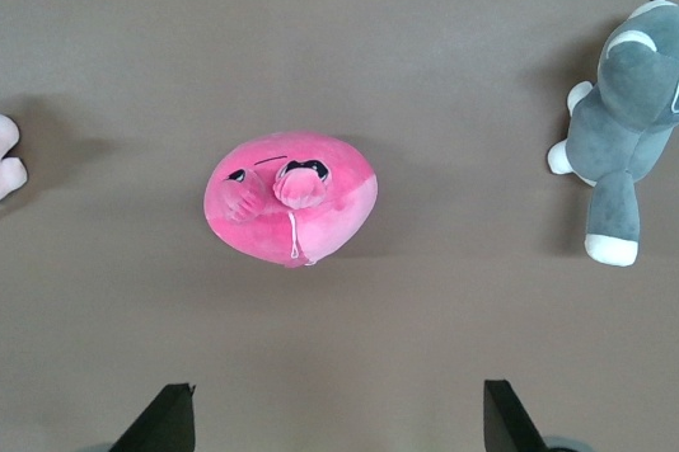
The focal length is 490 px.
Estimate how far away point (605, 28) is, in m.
0.57
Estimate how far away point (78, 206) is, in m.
0.64
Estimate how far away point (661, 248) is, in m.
0.62
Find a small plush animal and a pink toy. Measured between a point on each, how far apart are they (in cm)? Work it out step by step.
Small plush animal: at (669, 60), depth ≈ 43.8 cm
Pink toy: at (290, 196), depth ≈ 43.4 cm
Offset across the image ≈ 36.0 cm
Depth offset = 43.8 - 43.4 = 0.4 cm
Total distance = √(offset across the image² + depth offset²) = √(36.0² + 0.4²) = 36.0 cm
